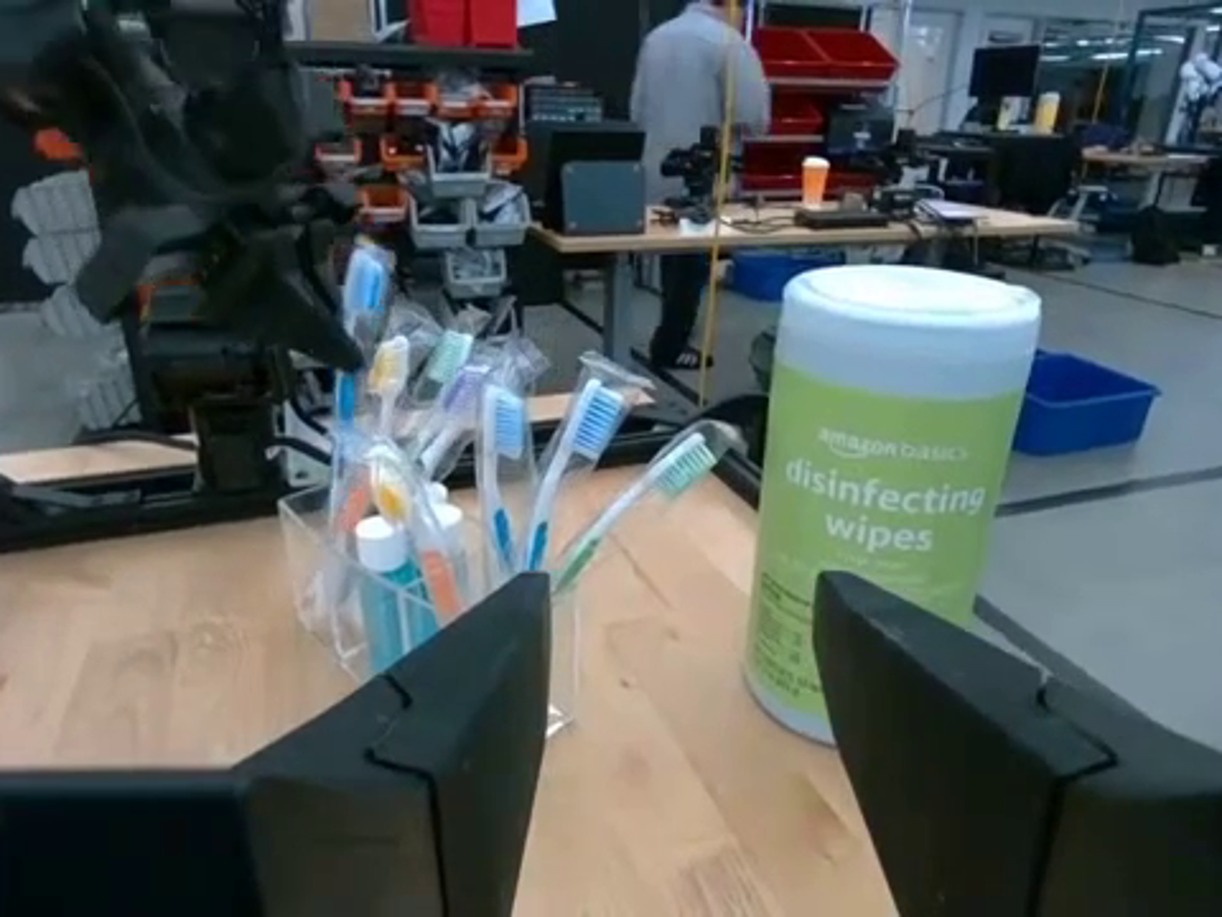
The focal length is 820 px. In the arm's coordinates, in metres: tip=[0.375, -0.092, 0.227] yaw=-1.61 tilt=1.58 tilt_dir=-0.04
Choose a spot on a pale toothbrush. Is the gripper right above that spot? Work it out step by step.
Pale toothbrush: at (505, 431)
Going straight down, the gripper lands: below the picture
Gap right in the picture ≈ -0.049 m
Gap up in the picture ≈ 0.213 m
Picture right, in the arm's axes = (cos(yaw), sin(yaw)) = (cos(-1.61), sin(-1.61)) = (-0.039, -0.999)
Picture up, in the arm's axes = (-sin(yaw), cos(yaw)) = (0.999, -0.039)
Move = gap right * picture right + gap up * picture up = -0.049 * (-0.039, -0.999) + 0.213 * (0.999, -0.039) = (0.215, 0.041) m
Goal = tip + move = (0.375, -0.092) + (0.215, 0.041) = (0.590, -0.051) m
Length of the move = sqrt(0.215^2 + 0.041^2) = 0.219 m
Lined up (within 0.02 m)? 0.219 >= 0.02, so no
